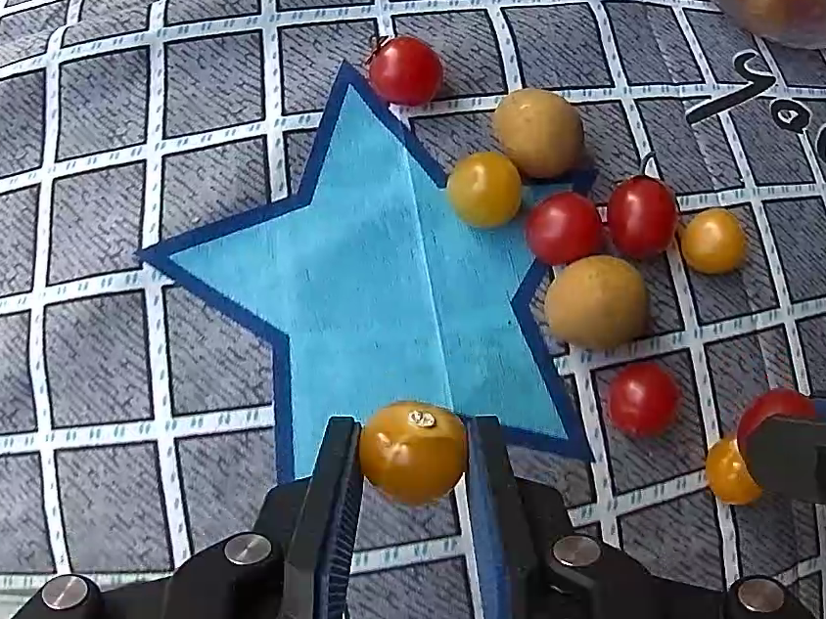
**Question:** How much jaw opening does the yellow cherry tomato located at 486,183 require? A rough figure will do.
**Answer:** Measured across, the yellow cherry tomato located at 486,183 comes to 2 cm.

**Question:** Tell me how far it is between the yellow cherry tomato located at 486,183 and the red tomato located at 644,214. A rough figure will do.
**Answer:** Between the yellow cherry tomato located at 486,183 and the red tomato located at 644,214, the distance is 5 cm.

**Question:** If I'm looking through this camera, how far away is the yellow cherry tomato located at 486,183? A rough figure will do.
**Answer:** The yellow cherry tomato located at 486,183 lies at roughly 17 cm from the camera.

